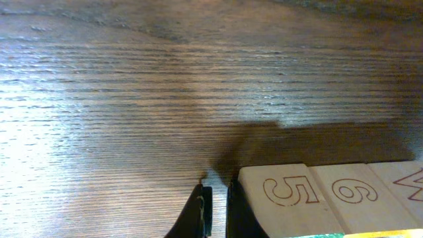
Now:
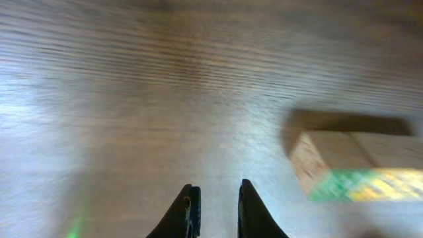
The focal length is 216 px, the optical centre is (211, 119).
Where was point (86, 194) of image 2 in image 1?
out of view
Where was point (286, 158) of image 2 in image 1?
hidden
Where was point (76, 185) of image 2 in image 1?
out of view
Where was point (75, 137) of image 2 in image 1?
out of view
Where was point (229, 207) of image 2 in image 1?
out of view
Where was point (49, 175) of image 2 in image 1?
out of view
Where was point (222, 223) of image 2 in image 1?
out of view
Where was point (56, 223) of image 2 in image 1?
out of view
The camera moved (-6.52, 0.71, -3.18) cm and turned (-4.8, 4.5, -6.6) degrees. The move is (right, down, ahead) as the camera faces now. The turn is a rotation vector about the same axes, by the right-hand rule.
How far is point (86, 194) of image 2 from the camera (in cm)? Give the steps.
Match in image 1: out of view, so can't triangulate
Depth ≈ 14.6 cm
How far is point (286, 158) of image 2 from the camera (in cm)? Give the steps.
Match in image 1: hidden, so can't triangulate
Depth ≈ 14.1 cm
